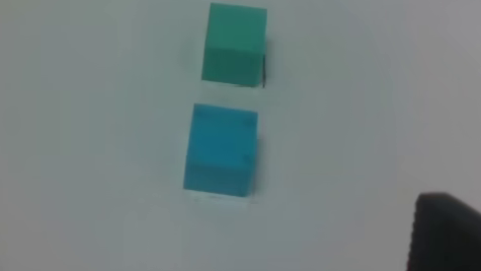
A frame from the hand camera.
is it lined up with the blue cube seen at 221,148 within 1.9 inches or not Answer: No.
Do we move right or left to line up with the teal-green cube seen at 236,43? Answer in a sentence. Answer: For alignment with the teal-green cube seen at 236,43, the direction of travel is right.
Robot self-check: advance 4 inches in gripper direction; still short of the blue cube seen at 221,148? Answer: Yes.
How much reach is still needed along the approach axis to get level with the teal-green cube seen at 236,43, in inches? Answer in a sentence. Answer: The along-axis distance from the fingertips to the teal-green cube seen at 236,43 works out to 11.0 inches.
